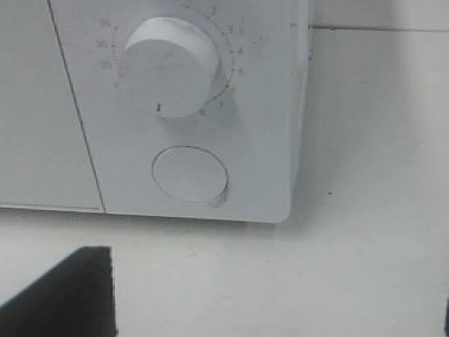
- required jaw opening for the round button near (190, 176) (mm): 36
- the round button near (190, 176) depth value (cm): 28
